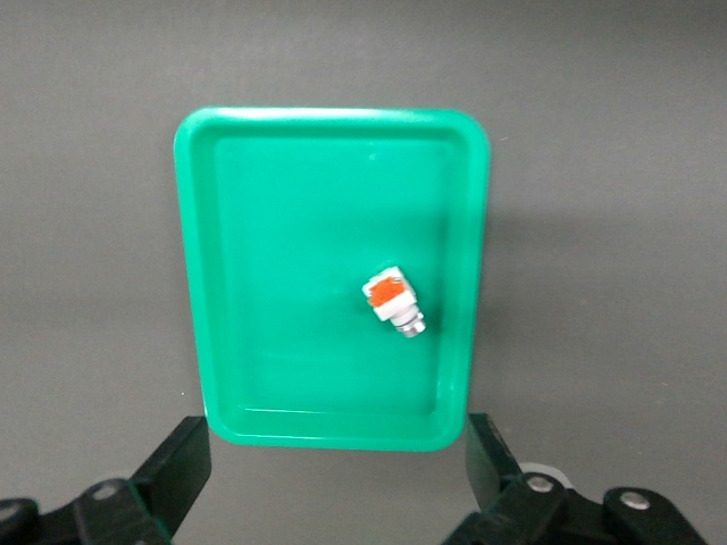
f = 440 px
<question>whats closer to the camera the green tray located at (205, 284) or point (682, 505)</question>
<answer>the green tray located at (205, 284)</answer>
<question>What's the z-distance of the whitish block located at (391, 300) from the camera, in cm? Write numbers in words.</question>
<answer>forty centimetres</answer>
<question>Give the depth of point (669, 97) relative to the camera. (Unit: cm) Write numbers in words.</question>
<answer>thirty-seven centimetres</answer>
